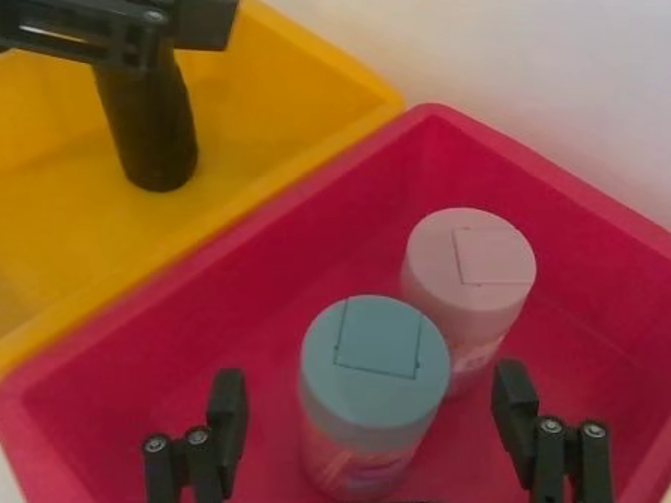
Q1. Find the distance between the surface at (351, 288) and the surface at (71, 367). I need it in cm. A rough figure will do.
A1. As the crow flies, the surface at (351, 288) to the surface at (71, 367) is 14 centimetres.

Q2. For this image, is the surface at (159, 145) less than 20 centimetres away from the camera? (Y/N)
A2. N

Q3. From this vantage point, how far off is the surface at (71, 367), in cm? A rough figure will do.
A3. The surface at (71, 367) sits 21 centimetres from the camera.

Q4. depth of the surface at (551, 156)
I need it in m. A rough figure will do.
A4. Measured from the camera, the surface at (551, 156) is 0.33 metres away.

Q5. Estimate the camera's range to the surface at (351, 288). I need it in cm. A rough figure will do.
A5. The distance between the lens and the surface at (351, 288) is 31 centimetres.

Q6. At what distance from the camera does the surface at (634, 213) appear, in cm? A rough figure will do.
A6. The surface at (634, 213) lies at roughly 27 centimetres from the camera.

